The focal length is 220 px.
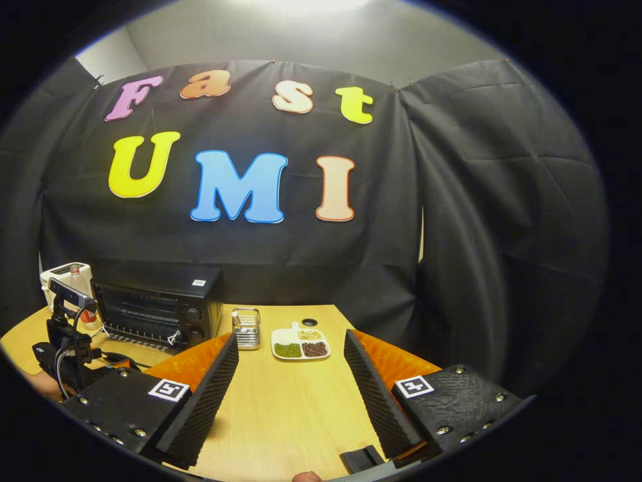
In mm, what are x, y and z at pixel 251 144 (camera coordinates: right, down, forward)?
(-245, -410, 688)

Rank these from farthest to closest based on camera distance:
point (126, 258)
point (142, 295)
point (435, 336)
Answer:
1. point (435, 336)
2. point (126, 258)
3. point (142, 295)

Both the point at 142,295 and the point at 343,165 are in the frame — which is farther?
the point at 343,165

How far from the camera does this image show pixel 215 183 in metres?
0.669

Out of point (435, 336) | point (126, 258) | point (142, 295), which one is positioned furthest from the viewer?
point (435, 336)

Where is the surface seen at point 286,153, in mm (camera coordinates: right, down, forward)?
(-118, -371, 733)

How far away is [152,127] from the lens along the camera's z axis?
0.543 m

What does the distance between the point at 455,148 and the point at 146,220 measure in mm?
1255

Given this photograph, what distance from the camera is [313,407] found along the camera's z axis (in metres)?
0.280

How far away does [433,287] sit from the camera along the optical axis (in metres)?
0.784

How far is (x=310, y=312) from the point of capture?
2.417ft

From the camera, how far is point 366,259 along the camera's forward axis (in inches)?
34.16

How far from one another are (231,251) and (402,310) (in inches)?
30.59

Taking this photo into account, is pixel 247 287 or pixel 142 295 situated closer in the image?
pixel 142 295

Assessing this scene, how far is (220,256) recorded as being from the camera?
707 mm

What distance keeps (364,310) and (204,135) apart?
1.034 meters

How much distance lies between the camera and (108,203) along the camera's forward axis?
52.6 centimetres

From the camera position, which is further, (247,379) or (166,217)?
(166,217)

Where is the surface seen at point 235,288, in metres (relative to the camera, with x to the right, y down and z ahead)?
(-0.316, 0.204, 0.732)

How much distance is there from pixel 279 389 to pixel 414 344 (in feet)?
2.445

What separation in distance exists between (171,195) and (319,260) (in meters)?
0.631

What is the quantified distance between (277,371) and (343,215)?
0.640 meters

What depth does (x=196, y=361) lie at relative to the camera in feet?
0.285
